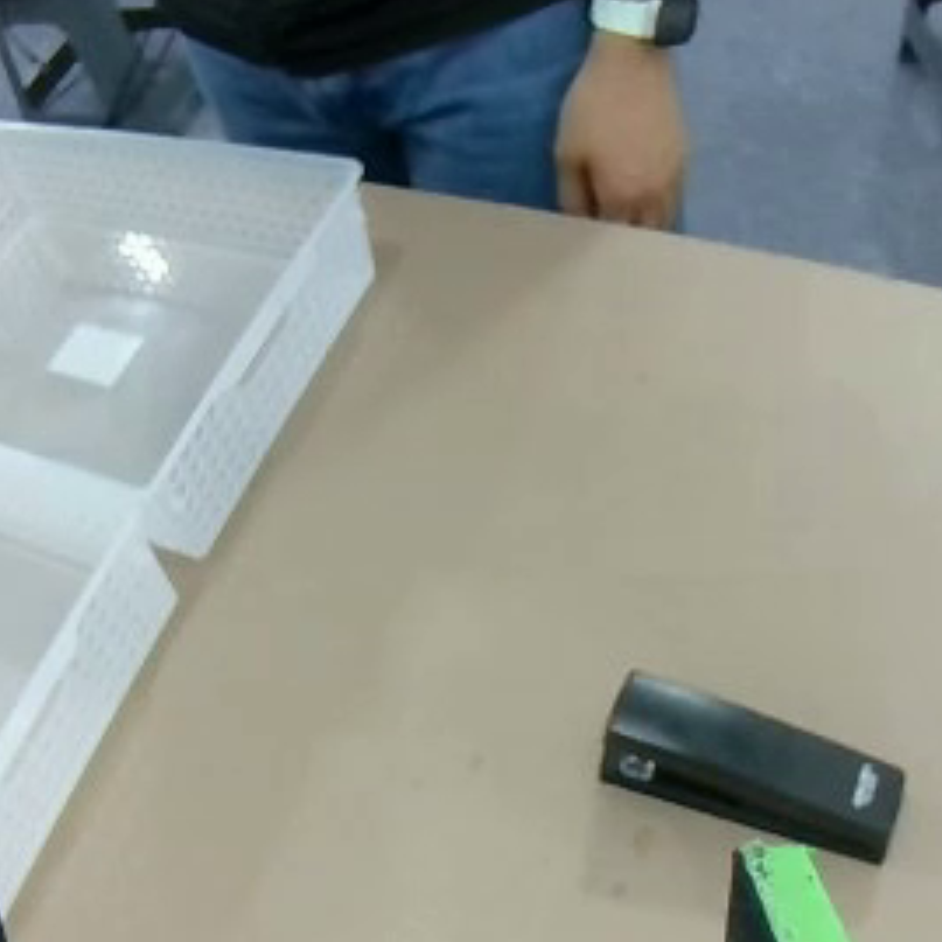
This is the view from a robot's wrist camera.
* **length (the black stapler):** 11.2 cm
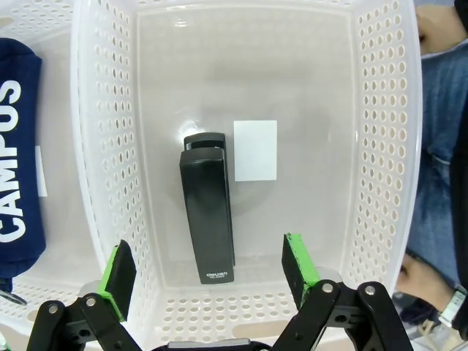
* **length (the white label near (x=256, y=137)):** 4.9 cm
